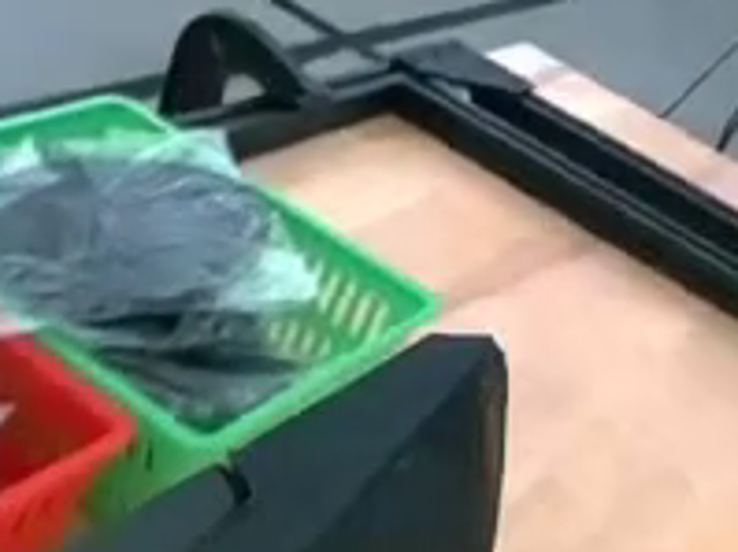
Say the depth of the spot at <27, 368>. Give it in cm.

34.4 cm

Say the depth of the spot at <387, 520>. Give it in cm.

8.0 cm

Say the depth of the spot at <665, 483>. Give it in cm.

45.5 cm

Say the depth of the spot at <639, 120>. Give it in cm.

71.9 cm

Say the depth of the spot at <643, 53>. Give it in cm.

329.4 cm

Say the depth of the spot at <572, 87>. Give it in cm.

72.9 cm

